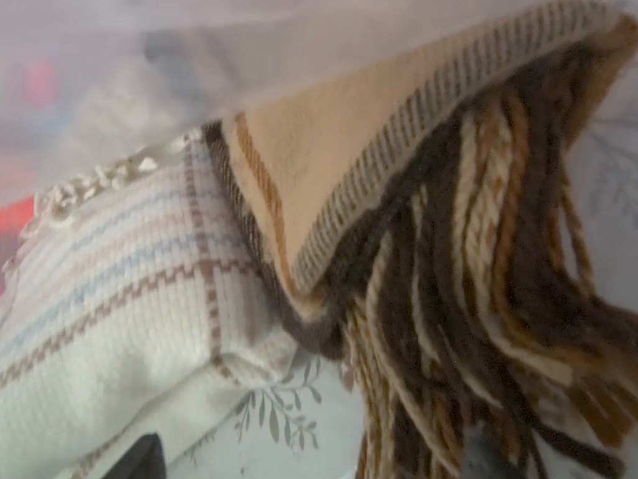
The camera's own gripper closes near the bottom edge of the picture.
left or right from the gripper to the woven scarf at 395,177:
Right.
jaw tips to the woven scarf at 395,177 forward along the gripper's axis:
4 cm.
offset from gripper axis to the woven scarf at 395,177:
Right by 2 cm, up by 5 cm.
